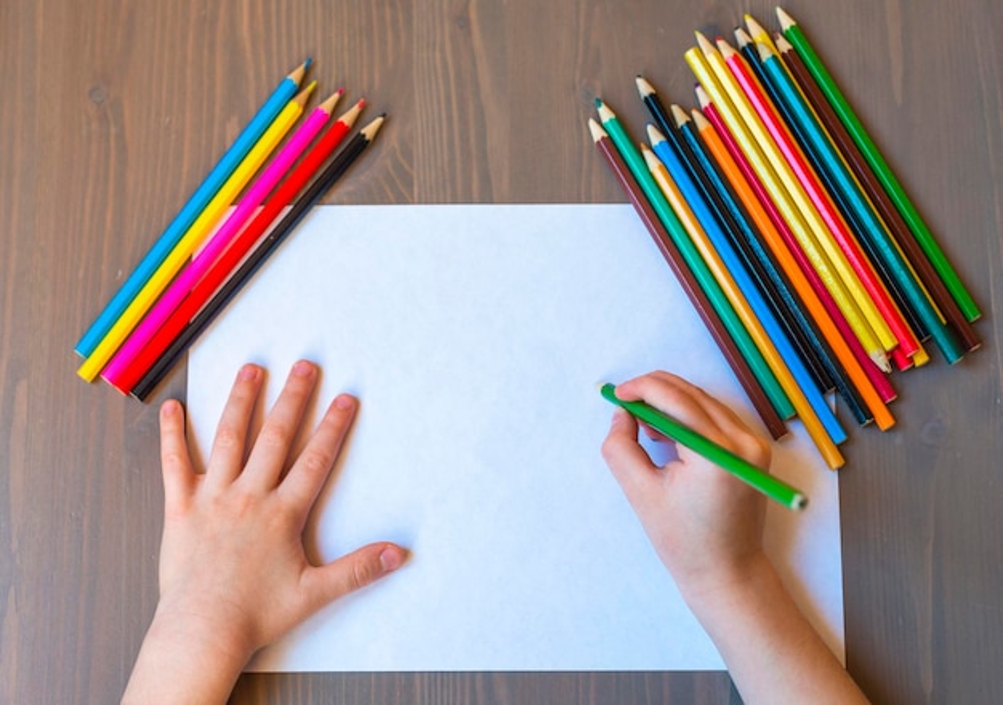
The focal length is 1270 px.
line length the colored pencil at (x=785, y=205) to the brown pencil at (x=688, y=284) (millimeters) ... 57
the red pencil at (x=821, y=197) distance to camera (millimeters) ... 578
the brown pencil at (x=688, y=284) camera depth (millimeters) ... 576
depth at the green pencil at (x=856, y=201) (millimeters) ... 580
